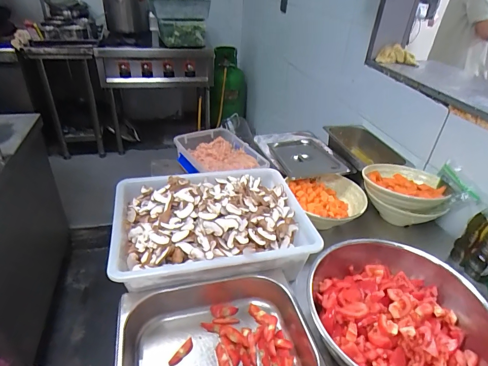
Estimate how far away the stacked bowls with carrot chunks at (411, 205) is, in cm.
94.8
